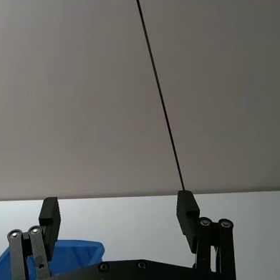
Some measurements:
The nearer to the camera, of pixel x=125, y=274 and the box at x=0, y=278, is pixel x=125, y=274.
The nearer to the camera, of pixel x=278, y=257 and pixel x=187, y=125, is pixel x=278, y=257.
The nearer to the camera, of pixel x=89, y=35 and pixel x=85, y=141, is pixel x=89, y=35.
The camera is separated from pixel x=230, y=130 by 52.7 centimeters.
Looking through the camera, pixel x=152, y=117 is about 55.8 centimeters away.
